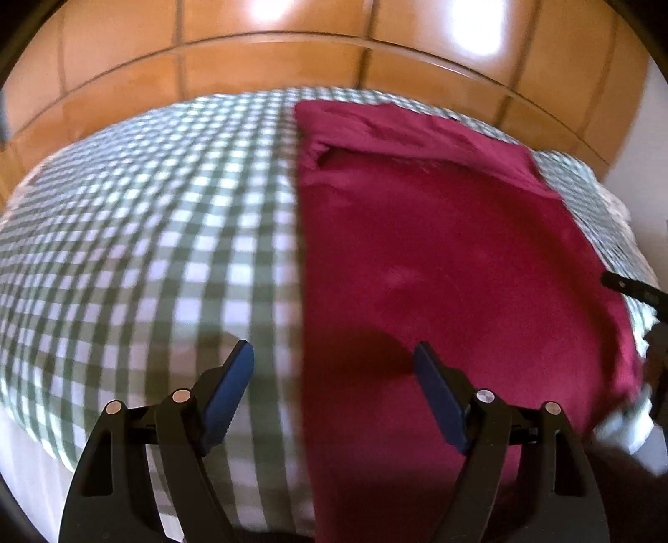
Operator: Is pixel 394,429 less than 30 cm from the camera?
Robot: yes
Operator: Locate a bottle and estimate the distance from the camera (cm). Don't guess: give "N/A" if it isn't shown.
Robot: N/A
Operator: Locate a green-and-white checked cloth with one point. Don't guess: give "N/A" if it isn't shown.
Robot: 146,234
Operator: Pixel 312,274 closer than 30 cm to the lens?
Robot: yes
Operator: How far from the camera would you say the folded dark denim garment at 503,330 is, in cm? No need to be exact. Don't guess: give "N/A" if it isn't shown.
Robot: N/A
